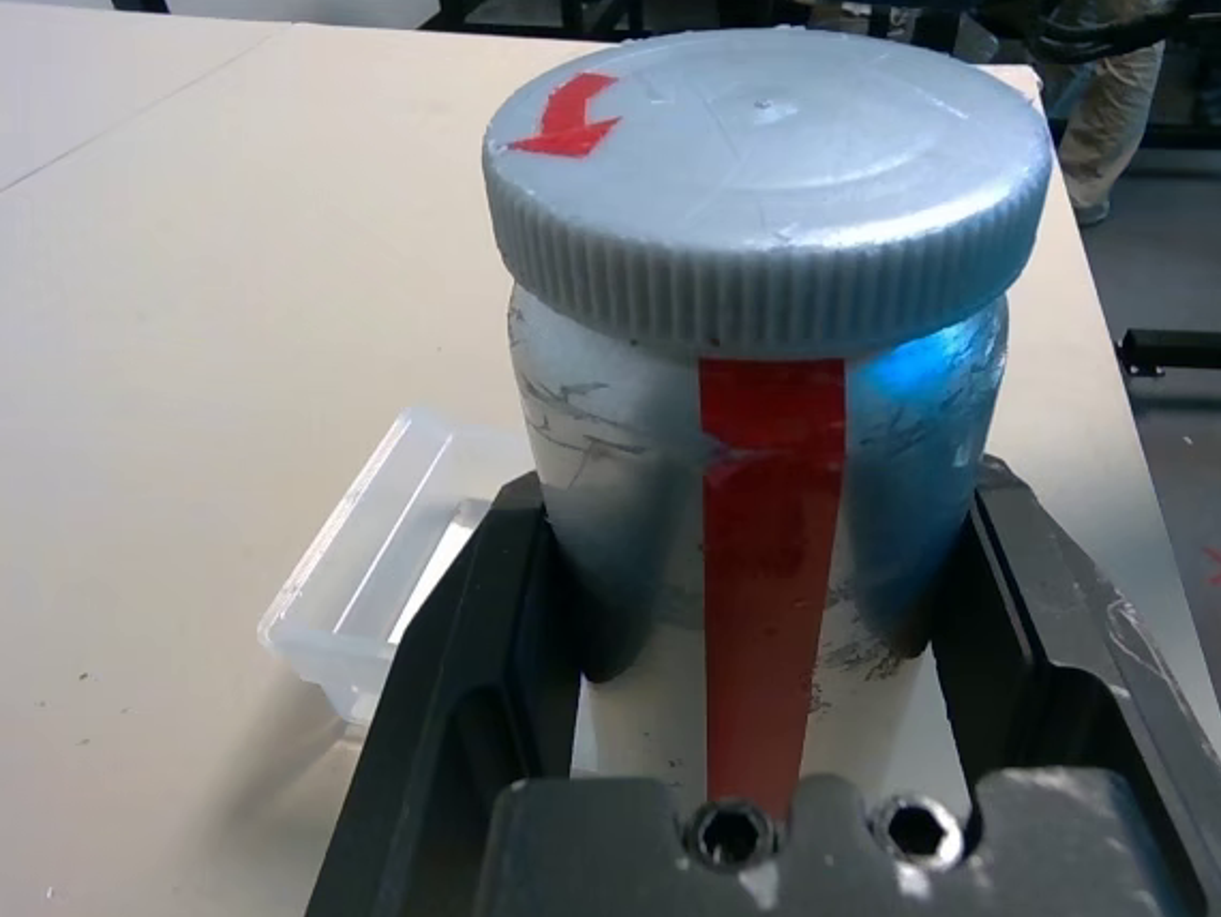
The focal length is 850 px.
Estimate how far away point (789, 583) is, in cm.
8.6
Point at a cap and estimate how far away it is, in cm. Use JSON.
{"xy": [787, 193], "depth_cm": 6.8}
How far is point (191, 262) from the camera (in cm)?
41.3
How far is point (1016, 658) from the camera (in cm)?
8.1
